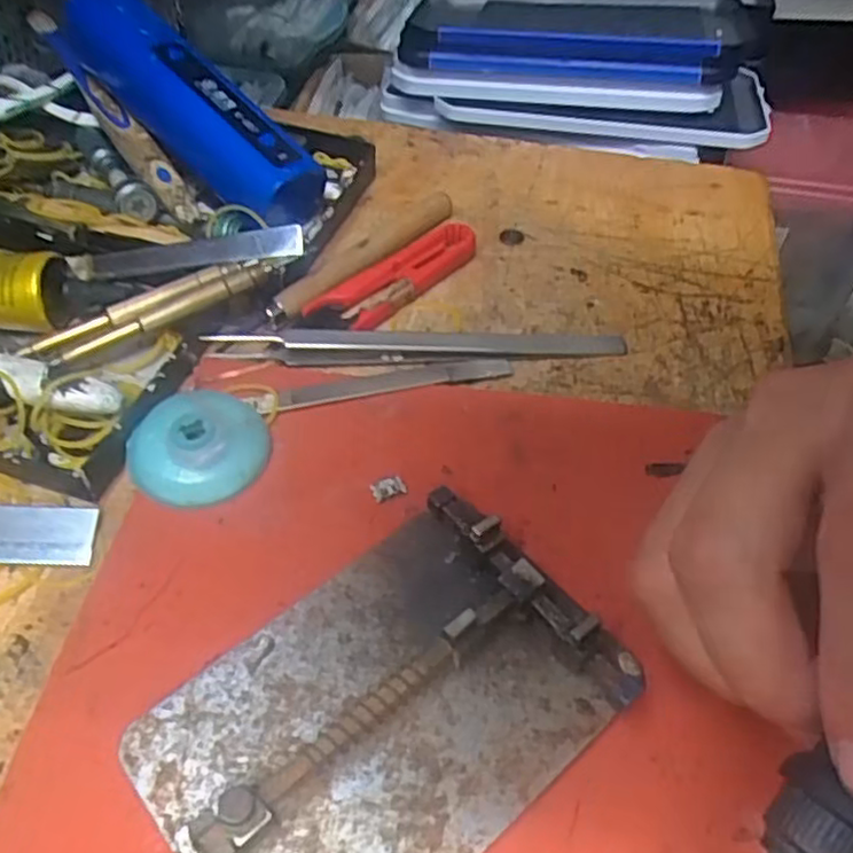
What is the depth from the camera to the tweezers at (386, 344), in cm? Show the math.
Edge pixels: (199, 339), (626, 347)
True span parallel to the image plane: about 16.0 cm
Span in pixels = sqrt((626 - 199)^2 + (347 - 339)^2) = 427 px
Focal length: about 750 px
Depth = focal length * true span / span in pixels = 750 * 16.0 / 427 = 28.1 cm
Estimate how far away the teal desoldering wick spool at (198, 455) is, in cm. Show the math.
Edge pixels: (126, 448), (271, 448)
True span parallel to the image plane: about 4.7 cm
Span in pixels = 271 - 126 = 145 px
Depth = focal length * true span / span in pixels = 750 * 4.7 / 145 = 24.3 cm
